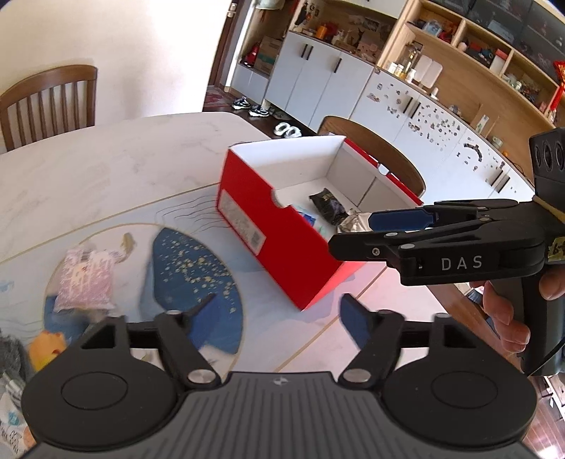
Input: What's the span of the black packet @ (x=328, y=204) along its longest direction (metres)?
Output: about 0.064m
Input: Camera-to-pink snack bag @ (x=87, y=279) range (metres)?
Output: about 0.215m
Input: Measure how far the black packet @ (x=328, y=204) and the red shoebox @ (x=283, y=240) are from each other. (in metres)
Output: about 0.176m
Input: Range to the blue patterned mat @ (x=198, y=268) (metres)?
Output: about 0.322m
Input: Ignore everything else; how wide is the black packet @ (x=328, y=204) (metres)?
Output: about 0.039m
